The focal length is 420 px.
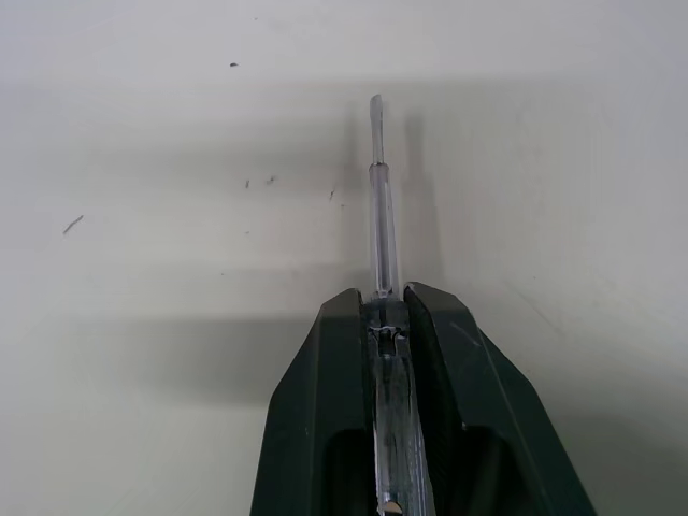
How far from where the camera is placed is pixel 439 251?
111mm

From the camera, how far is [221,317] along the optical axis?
10.8 cm

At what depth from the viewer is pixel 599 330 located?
10.0 cm

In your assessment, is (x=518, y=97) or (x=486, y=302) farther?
(x=518, y=97)

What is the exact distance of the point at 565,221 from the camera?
0.112 meters

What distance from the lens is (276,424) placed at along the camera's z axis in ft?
0.206

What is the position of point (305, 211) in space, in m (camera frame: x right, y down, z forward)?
(-0.011, -0.013, 0.119)

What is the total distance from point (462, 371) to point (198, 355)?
0.221 feet

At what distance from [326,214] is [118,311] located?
0.061 m

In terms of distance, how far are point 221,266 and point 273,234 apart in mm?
16

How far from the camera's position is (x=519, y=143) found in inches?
4.81

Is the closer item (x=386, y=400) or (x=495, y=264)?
(x=386, y=400)

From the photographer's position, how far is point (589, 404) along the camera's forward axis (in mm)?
93

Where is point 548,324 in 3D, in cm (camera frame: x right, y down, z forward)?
(4.9, 1.6, 10.1)

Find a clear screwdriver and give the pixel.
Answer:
[377,203]

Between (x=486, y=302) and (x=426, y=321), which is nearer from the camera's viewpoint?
(x=426, y=321)

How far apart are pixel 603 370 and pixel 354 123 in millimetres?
94

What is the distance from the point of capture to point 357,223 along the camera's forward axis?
117 mm
